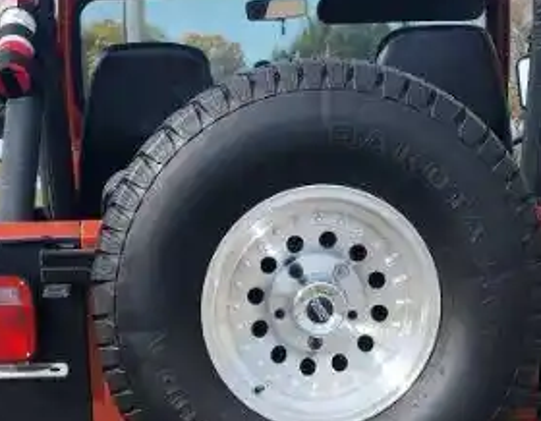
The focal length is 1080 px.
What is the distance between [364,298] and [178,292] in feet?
1.32

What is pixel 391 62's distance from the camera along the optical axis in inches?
139

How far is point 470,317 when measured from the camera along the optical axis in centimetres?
226

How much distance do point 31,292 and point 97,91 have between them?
3.88 feet

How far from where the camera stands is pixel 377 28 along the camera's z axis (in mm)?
3872

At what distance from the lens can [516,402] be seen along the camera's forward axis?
2279 millimetres

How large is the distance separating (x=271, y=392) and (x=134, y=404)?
0.29m

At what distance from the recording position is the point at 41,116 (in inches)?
122

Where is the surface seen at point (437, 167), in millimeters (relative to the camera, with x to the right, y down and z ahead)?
(351, -91, 2253)

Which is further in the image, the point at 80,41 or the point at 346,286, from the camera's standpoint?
the point at 80,41

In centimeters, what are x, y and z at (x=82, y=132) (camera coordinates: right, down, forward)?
(-63, -26, 366)

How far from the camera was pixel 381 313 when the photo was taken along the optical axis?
2353 mm

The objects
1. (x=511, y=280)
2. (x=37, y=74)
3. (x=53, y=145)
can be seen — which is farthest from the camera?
(x=53, y=145)

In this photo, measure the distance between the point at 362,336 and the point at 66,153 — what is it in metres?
1.70

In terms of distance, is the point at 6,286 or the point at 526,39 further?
the point at 526,39

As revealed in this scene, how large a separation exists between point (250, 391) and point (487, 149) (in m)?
0.73

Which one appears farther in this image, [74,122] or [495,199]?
[74,122]

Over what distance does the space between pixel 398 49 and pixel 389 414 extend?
1604 mm

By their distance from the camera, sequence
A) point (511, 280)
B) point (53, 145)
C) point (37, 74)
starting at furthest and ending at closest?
point (53, 145), point (37, 74), point (511, 280)

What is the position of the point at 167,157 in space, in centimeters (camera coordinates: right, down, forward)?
(-22, -11, 229)

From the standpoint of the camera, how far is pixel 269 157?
226 centimetres

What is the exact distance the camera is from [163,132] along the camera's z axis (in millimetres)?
2317

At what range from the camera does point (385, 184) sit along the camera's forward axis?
227cm
